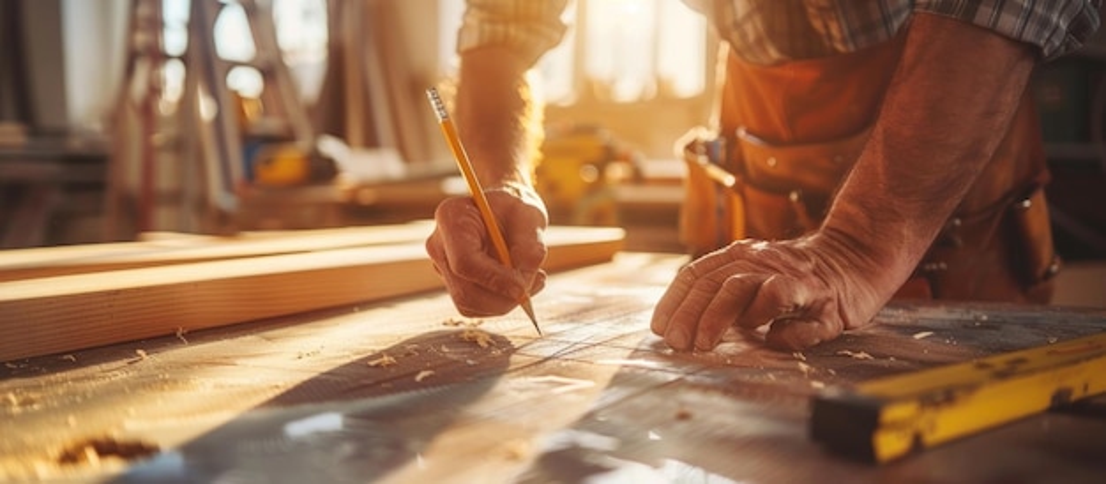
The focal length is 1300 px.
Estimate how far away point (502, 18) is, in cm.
111.3
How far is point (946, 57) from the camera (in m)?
0.860
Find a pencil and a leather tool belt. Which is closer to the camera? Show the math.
Pencil: at (477, 193), depth ~ 86.5 cm
Leather tool belt: at (810, 188), depth ~ 114.6 cm
Compare the depths: 86.5 < 114.6
Answer: pencil
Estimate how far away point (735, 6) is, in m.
1.124
